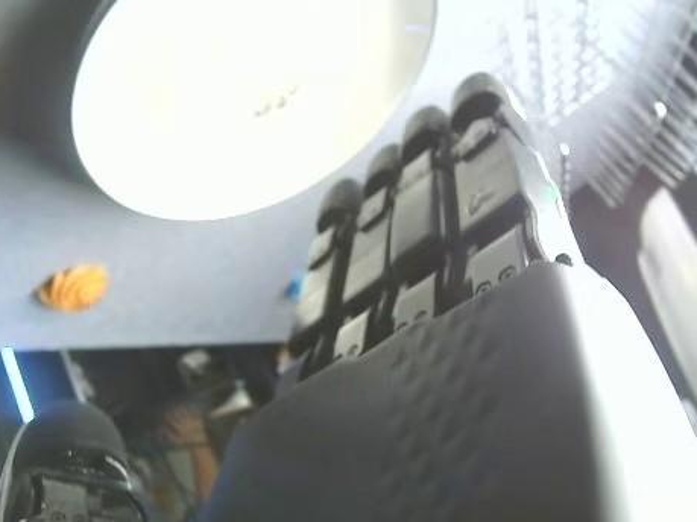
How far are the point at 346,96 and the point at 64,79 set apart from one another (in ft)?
0.538

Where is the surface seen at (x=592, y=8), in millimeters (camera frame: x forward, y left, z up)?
(423, -203, 210)

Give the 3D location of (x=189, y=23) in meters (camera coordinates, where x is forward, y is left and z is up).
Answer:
(0.225, 0.071, 0.106)

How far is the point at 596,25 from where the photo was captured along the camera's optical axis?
1.472ft

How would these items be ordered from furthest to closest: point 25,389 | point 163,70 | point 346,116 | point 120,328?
point 25,389 → point 120,328 → point 346,116 → point 163,70

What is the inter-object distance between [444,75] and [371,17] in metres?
0.115

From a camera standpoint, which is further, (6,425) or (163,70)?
(6,425)

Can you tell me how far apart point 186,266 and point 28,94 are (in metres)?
0.205

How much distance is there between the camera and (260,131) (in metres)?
0.311

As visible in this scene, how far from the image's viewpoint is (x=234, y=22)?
0.782 ft

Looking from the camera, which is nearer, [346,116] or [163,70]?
[163,70]

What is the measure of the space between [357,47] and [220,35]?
0.089 meters

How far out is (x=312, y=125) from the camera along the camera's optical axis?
1.091ft

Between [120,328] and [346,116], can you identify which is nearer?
[346,116]

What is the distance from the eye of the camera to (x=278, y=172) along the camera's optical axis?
340 mm

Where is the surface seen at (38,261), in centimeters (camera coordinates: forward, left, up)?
(29.8, 18.6, -0.1)

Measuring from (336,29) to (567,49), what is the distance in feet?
0.905

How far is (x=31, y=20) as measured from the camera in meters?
0.187

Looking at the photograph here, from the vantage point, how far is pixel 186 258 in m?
0.391

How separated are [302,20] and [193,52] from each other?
0.060 m

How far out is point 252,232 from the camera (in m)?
0.419

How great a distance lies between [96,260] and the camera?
1.078 feet

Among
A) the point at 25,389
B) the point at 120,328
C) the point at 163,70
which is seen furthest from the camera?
the point at 25,389
